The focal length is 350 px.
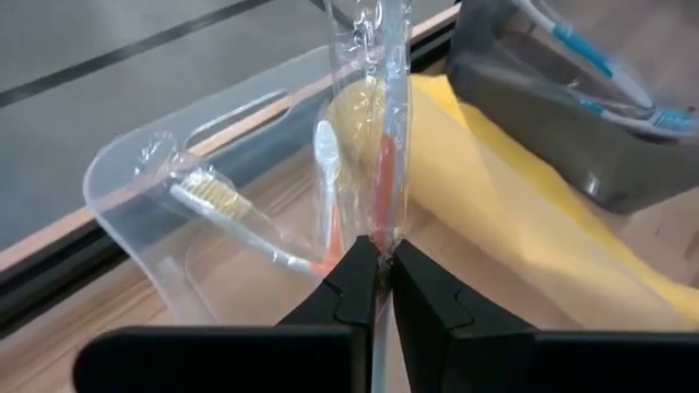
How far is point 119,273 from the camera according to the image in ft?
0.619

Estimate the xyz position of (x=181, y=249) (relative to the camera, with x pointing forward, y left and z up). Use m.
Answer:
(0.198, 0.095, -0.028)

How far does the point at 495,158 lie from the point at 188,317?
0.191 metres

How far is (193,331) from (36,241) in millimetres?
205

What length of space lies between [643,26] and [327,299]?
47.9 cm

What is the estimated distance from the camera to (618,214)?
9.66 inches

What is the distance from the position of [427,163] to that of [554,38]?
156 millimetres

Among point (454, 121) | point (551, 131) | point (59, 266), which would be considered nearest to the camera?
point (59, 266)

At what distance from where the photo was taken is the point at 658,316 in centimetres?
17.4

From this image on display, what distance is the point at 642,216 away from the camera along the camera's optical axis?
247 millimetres

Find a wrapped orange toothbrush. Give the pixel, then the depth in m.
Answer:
(384, 164), 0.107 m

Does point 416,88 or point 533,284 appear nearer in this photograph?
point 533,284

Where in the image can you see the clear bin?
[143, 176]

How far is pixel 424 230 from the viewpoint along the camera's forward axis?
0.220 metres

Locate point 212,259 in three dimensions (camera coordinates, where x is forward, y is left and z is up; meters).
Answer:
(0.197, 0.078, -0.034)

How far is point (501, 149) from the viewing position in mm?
260

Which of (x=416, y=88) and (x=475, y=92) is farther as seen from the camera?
(x=475, y=92)

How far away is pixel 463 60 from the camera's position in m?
0.264

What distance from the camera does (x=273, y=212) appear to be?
214mm
